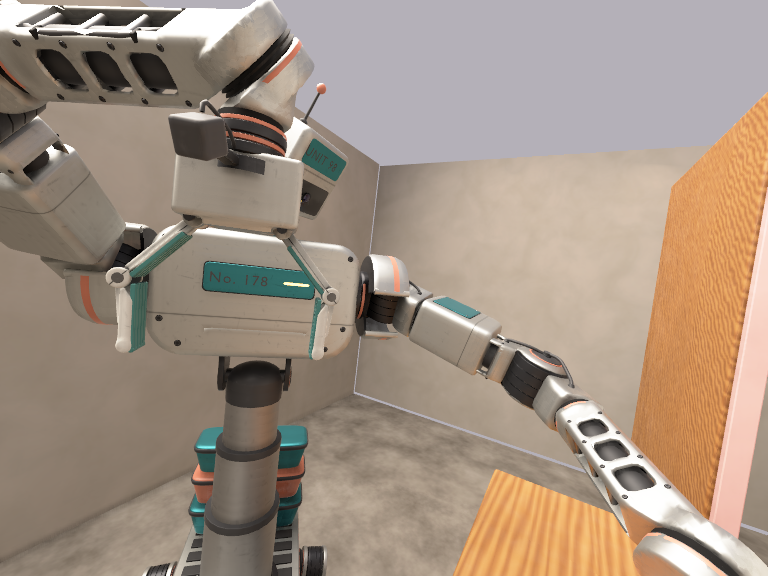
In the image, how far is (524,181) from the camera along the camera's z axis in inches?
109.06

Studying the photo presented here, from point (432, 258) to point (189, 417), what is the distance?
2293 mm

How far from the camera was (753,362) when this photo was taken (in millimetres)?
681

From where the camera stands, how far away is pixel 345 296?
0.70m

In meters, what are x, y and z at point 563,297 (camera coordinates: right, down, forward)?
(1.440, 0.076, 2.621)

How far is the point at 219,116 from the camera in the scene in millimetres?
230

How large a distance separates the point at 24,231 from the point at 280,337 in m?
0.41

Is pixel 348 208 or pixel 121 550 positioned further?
pixel 348 208

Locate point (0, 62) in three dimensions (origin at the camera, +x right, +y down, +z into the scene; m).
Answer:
(-0.334, -0.197, 0.285)

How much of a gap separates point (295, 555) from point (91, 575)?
1.12m

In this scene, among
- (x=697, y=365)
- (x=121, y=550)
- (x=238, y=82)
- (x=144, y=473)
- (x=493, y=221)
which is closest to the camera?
(x=238, y=82)

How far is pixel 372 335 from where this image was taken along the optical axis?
0.74 meters

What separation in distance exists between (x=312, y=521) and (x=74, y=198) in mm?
1851

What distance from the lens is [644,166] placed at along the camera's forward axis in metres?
2.38

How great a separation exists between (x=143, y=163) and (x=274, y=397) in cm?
151.1

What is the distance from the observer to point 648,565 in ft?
1.00

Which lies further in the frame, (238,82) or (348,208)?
(348,208)

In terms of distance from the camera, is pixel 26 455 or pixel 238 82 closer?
pixel 238 82

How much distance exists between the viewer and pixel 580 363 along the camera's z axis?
2560 mm

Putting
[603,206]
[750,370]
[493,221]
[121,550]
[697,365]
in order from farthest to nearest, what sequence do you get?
[493,221], [603,206], [121,550], [697,365], [750,370]

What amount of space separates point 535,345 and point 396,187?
2.00m

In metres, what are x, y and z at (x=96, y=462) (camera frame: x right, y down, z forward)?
(-1.381, 0.838, 1.569)

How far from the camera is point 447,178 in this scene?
3.10 m
